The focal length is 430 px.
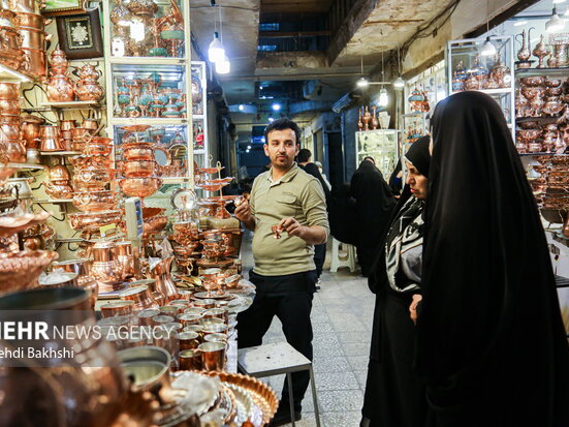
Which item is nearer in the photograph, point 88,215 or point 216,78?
point 88,215

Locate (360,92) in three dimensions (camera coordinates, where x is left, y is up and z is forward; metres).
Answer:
(-1.83, 2.90, 10.41)

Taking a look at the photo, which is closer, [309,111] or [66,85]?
[66,85]

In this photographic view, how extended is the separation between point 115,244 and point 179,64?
208cm

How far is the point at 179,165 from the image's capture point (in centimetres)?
342

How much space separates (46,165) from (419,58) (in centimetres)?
534

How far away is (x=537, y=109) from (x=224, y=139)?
10254 mm

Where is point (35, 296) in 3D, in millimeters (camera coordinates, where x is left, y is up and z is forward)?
(351, -116, 596)

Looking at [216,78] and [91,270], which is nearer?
[91,270]

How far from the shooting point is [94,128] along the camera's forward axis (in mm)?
3821

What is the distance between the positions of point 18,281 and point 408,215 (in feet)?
5.39

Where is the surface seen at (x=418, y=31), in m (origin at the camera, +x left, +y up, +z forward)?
(-1.96, 2.65, 6.36)

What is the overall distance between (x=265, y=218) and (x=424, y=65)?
16.2 feet

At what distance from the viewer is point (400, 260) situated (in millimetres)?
1913

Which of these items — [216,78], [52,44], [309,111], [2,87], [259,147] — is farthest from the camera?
[259,147]

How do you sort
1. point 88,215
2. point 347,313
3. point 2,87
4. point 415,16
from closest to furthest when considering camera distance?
point 88,215 < point 2,87 < point 347,313 < point 415,16

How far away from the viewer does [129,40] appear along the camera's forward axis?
10.7 feet

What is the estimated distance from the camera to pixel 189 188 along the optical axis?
3306mm

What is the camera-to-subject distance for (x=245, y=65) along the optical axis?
332 inches

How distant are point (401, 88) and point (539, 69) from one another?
2.43 m

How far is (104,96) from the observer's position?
3.91 meters

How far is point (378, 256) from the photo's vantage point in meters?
2.09

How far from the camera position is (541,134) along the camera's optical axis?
17.8ft
